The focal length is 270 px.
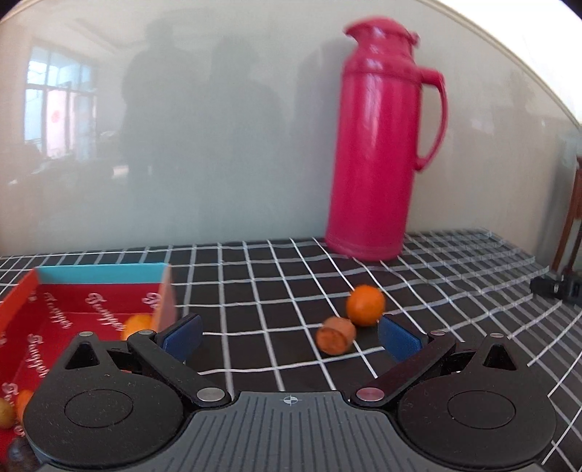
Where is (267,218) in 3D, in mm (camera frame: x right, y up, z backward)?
(-41, 55, -459)

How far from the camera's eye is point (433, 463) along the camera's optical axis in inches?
1.40

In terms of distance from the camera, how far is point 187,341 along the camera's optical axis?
11.2 centimetres

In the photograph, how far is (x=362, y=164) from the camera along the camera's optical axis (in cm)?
35.7

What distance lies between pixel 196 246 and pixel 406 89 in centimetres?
38.6

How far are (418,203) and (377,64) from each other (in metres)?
0.316

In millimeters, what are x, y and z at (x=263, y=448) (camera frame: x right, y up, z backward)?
(-6, -39, -43)

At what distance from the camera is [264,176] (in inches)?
16.97

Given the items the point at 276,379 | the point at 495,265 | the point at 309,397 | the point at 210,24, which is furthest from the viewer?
the point at 495,265

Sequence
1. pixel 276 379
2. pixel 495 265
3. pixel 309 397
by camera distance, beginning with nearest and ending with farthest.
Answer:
1. pixel 309 397
2. pixel 276 379
3. pixel 495 265

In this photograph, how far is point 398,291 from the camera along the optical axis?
0.318 meters

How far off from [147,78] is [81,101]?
0.124 m

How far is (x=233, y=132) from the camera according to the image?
390 mm

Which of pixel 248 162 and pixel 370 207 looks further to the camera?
pixel 248 162

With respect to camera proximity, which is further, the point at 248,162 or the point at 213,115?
the point at 248,162

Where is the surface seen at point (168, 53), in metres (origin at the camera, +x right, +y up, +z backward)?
(-0.191, 0.307, -0.307)

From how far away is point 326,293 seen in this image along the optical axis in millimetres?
308

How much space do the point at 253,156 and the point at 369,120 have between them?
188 millimetres

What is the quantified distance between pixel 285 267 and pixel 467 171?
50.1cm

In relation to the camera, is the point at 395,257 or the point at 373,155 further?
the point at 395,257

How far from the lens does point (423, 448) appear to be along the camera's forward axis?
3.9cm

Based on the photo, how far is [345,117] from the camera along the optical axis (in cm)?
35.1

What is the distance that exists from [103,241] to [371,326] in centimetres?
44.3
